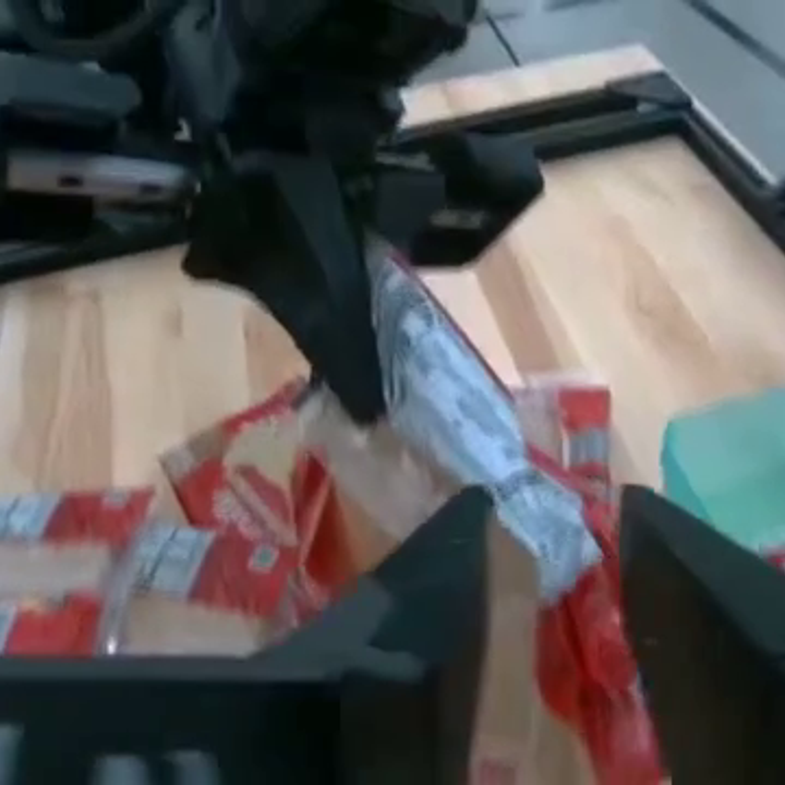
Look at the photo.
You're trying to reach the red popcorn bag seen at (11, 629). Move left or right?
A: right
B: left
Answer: B
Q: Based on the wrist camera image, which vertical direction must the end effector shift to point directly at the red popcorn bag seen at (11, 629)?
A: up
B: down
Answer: B
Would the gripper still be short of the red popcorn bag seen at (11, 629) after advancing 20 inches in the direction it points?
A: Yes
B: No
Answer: B
